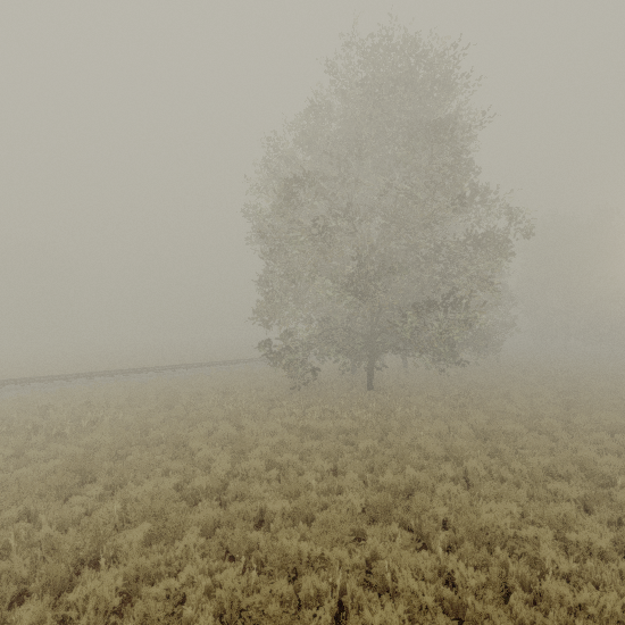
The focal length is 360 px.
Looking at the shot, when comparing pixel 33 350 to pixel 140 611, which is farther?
pixel 33 350

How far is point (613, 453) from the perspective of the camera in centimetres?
1094

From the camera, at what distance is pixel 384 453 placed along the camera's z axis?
11.4m

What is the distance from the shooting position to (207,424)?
13382 mm

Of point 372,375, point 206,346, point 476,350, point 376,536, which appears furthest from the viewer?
point 206,346

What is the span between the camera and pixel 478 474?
9712 mm

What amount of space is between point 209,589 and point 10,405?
631 inches

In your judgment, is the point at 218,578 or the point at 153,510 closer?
the point at 218,578

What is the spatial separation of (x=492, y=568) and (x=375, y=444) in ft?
17.5

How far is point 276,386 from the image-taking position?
20849 millimetres

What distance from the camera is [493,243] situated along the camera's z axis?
16.5 m

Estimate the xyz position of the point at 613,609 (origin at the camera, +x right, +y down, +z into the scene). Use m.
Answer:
(3.93, 3.87, 4.73)

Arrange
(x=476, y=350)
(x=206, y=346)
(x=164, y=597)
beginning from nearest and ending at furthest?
(x=164, y=597) < (x=476, y=350) < (x=206, y=346)

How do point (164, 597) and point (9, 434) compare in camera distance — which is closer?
point (164, 597)

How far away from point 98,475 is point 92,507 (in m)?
1.59

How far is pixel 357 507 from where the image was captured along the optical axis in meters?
7.46

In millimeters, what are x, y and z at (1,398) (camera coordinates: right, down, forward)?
(-15674, 4317, 18552)

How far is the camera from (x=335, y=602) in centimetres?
535

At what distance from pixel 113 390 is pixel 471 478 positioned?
1916 cm

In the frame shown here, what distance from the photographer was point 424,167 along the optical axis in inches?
606
